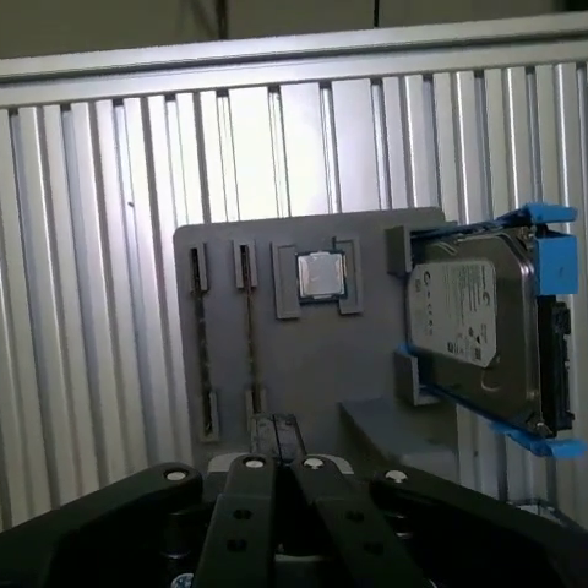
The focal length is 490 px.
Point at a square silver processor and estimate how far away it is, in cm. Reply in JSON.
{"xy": [321, 276], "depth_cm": 35.4}
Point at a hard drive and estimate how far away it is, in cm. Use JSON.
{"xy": [469, 324], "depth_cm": 27.4}
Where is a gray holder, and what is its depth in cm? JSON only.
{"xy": [335, 355], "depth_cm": 36.8}
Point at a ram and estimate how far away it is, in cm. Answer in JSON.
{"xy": [249, 344], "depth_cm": 36.4}
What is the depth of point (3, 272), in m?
0.371
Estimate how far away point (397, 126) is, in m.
0.366
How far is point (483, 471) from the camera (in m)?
0.383
